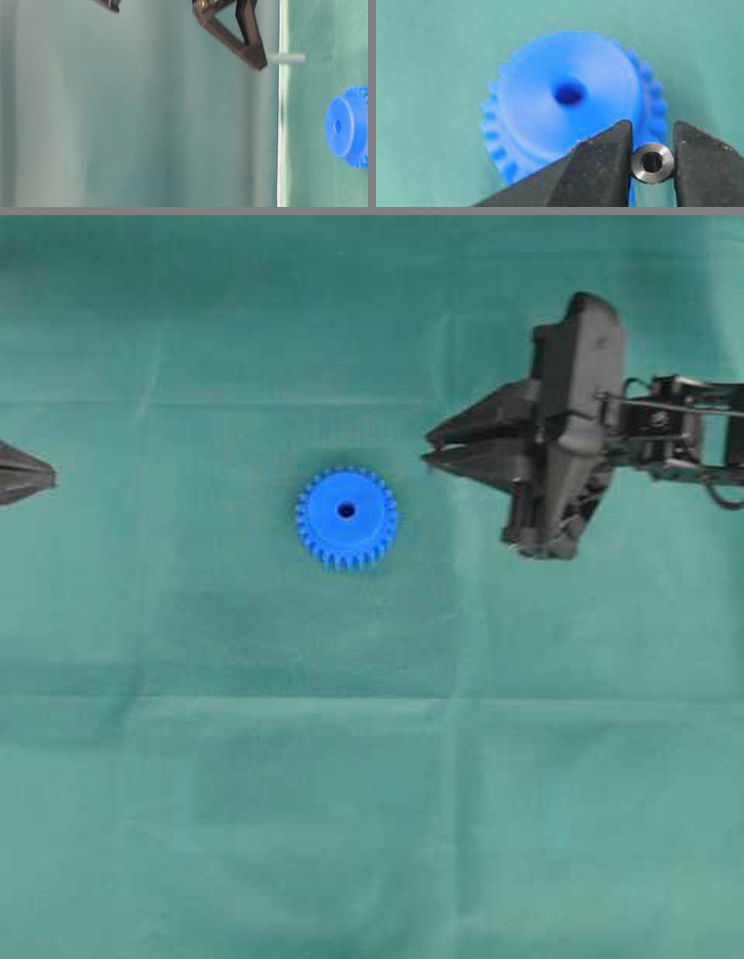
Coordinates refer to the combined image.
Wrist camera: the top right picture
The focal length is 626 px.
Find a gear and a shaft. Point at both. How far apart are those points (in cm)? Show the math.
Gear: pixel (569, 110), depth ≈ 25.2 cm
Shaft: pixel (653, 163), depth ≈ 14.7 cm
Gap in the image plane ≈ 3.6 cm
Depth gap = 25.2 - 14.7 = 10.5 cm
Distance = √(gap in the image plane² + depth gap²) = √(3.6² + 10.5²) = 11.1 cm
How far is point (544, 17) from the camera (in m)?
0.33
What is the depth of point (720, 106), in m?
0.30
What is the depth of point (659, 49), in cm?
31.7
